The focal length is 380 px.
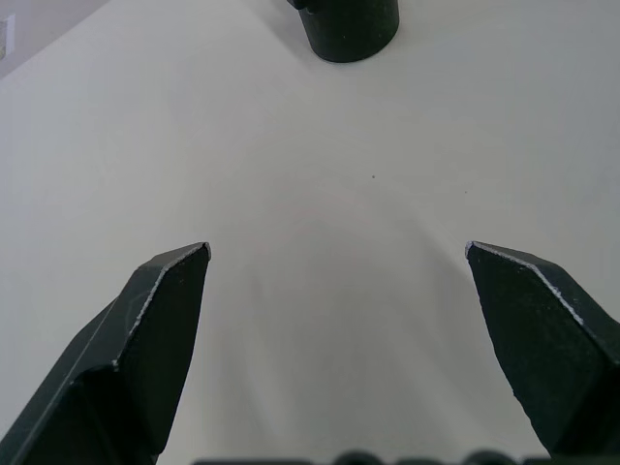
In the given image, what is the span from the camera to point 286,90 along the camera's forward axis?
19.6 cm

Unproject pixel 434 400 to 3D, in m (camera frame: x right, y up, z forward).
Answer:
(0.037, -0.049, 0.106)

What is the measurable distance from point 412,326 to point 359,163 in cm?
7.3

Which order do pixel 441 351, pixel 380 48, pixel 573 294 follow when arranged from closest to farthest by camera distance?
1. pixel 573 294
2. pixel 441 351
3. pixel 380 48

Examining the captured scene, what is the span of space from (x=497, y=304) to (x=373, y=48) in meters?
0.14

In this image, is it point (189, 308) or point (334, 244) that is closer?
point (189, 308)

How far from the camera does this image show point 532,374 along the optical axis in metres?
0.07

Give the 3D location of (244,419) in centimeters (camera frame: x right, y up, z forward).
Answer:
(-1.9, -6.1, 11.9)

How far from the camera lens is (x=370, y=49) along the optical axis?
0.18 meters

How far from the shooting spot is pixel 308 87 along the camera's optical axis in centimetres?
19.1

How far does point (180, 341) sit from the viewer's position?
0.08 m

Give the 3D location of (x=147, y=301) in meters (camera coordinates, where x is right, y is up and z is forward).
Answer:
(-0.027, -0.012, 0.065)

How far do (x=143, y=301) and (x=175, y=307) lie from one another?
11mm

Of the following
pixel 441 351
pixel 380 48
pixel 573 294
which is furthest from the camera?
pixel 380 48

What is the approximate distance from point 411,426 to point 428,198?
3.07 inches

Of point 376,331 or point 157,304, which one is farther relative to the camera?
point 376,331

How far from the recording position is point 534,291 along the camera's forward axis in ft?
0.23

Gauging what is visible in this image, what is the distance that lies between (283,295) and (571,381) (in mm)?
93

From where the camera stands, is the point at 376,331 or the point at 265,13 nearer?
the point at 376,331

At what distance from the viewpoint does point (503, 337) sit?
0.08 m

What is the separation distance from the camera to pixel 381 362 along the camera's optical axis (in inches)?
4.62

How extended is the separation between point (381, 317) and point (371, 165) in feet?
0.21

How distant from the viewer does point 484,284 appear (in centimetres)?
9.2
